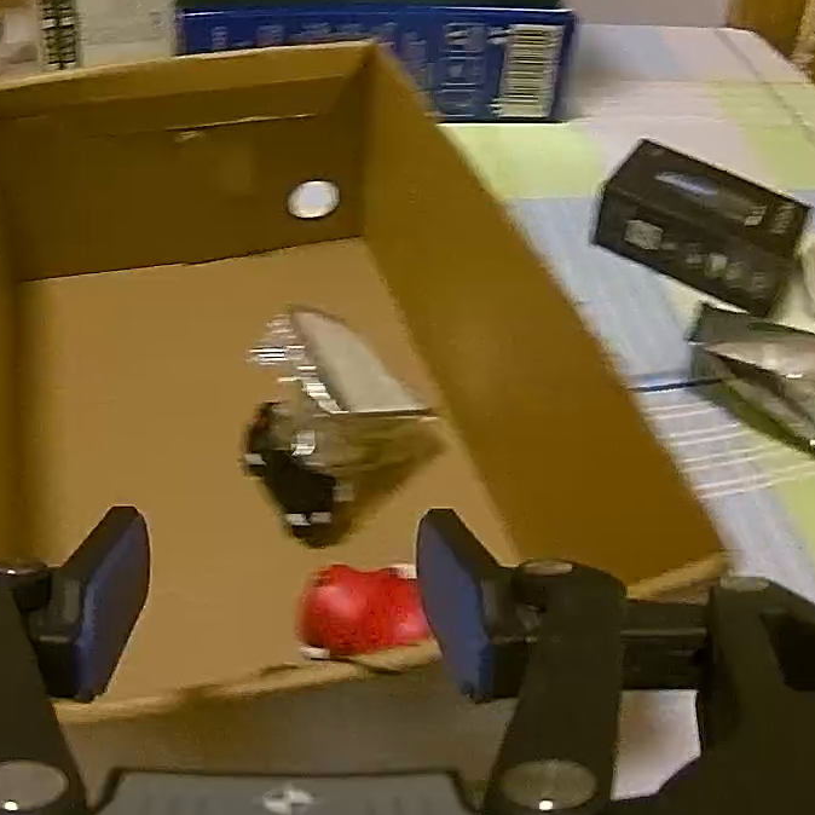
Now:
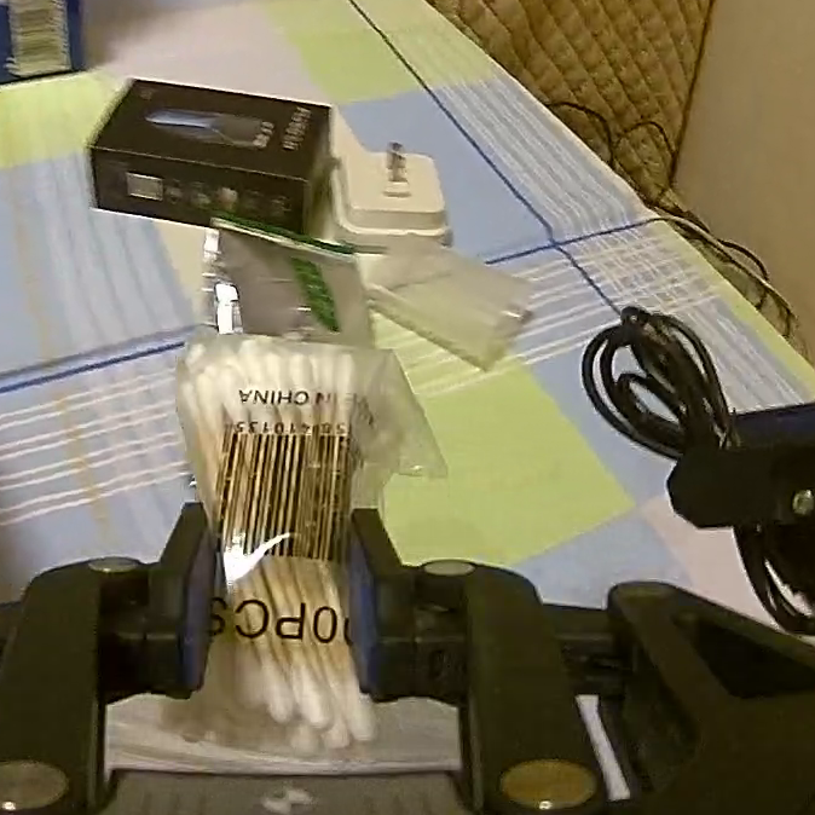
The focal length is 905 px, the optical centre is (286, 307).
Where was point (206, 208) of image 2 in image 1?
[693, 267]
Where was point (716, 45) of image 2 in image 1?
out of view
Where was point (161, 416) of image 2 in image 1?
[689, 444]
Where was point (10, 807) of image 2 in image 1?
on the gripper
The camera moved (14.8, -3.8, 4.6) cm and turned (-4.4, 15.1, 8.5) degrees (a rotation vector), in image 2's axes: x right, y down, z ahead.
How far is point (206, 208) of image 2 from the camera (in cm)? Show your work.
Same point in image 1: (693, 267)
Lens distortion: too large to triangulate
Depth ≈ 49.6 cm
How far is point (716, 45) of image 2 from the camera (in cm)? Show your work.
Same point in image 1: out of view, so can't triangulate
Depth ≈ 98.8 cm
